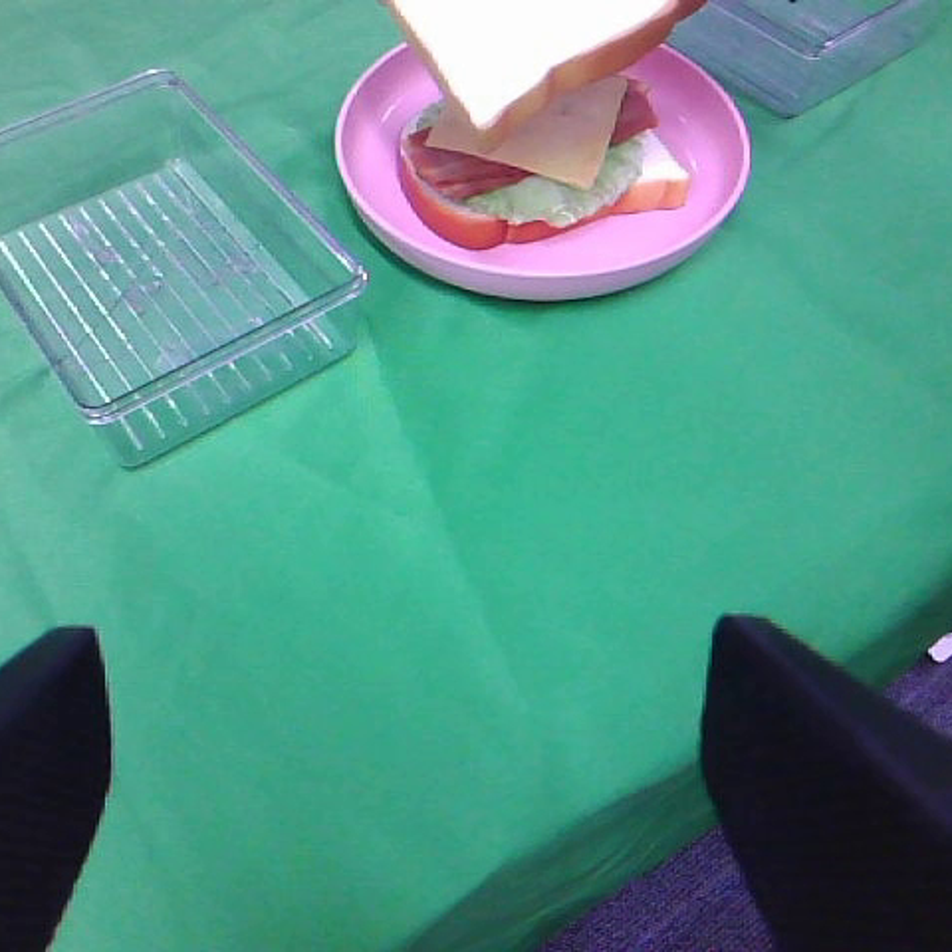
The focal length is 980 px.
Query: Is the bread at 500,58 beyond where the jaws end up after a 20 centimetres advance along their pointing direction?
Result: yes
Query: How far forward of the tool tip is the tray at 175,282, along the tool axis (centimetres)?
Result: 38.4 centimetres
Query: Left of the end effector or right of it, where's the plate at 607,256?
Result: right
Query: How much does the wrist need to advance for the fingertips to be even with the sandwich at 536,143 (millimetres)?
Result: 407 millimetres
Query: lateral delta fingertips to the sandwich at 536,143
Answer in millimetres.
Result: 73 millimetres to the right
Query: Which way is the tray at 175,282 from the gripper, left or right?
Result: left
